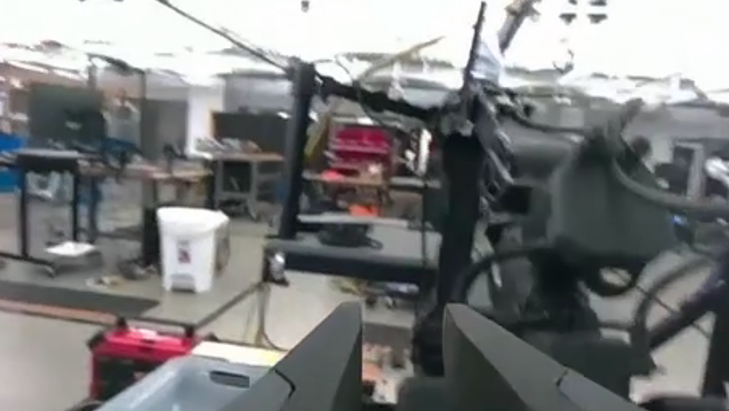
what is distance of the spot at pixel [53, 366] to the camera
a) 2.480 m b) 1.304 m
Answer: a) 2.480 m
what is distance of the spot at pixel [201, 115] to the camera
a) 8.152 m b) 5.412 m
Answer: b) 5.412 m
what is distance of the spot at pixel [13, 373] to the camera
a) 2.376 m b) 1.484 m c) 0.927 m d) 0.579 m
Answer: a) 2.376 m
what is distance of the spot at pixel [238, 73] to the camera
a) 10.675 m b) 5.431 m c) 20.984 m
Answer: b) 5.431 m
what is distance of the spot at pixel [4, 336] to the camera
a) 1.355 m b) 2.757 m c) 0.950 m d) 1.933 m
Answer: b) 2.757 m
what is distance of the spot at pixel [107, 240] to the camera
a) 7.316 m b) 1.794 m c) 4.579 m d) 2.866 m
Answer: c) 4.579 m
